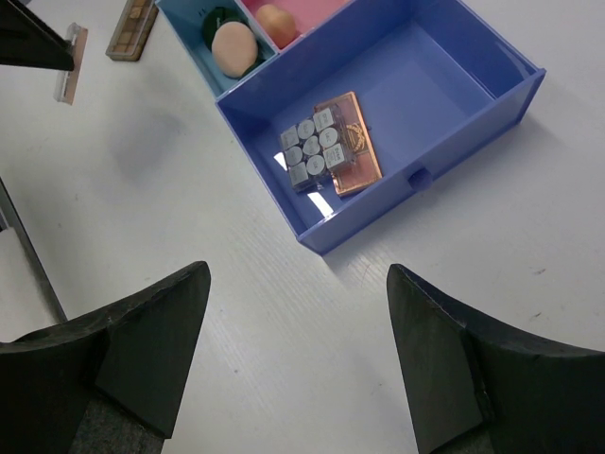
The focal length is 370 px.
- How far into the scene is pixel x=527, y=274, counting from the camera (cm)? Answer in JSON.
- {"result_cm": 30.4}
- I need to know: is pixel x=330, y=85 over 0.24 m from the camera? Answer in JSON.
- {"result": true}
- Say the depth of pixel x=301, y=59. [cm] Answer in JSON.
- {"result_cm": 36.2}
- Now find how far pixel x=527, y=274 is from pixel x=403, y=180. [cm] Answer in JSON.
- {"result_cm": 12.9}
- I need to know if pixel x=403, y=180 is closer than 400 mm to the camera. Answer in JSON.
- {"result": true}
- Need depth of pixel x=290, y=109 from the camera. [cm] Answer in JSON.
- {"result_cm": 40.7}
